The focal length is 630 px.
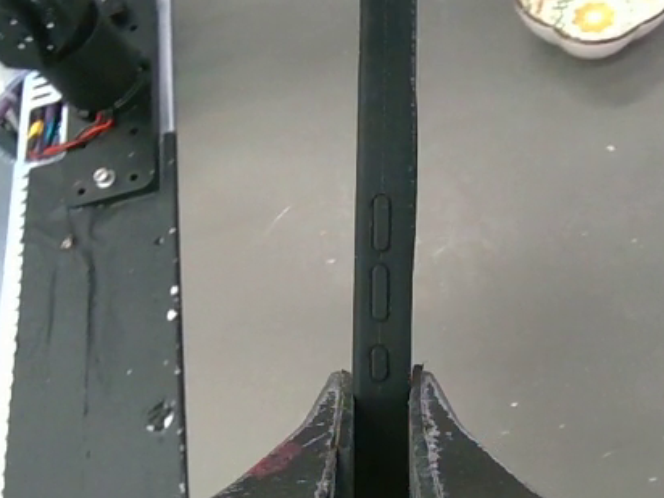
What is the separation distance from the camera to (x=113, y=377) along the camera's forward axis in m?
0.404

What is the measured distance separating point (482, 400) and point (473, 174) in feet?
0.469

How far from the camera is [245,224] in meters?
0.429

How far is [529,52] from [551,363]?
214 mm

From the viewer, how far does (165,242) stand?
1.440ft

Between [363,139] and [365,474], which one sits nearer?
[365,474]

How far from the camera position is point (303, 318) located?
387mm

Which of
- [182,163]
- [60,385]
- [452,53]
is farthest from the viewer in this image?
[182,163]

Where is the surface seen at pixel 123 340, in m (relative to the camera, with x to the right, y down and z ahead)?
(-0.131, 0.059, 0.413)

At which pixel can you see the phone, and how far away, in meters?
[387, 103], 0.132 meters

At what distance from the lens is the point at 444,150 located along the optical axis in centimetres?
40.8

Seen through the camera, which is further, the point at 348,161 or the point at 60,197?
the point at 60,197

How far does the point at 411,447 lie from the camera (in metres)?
0.096

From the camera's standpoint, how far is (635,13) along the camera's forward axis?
0.392 meters

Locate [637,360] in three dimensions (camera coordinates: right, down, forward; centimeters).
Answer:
(16.3, 5.9, 31.7)

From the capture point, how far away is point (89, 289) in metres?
0.437

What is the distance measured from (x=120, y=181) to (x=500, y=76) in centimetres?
27.1

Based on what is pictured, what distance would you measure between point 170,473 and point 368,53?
30.6cm
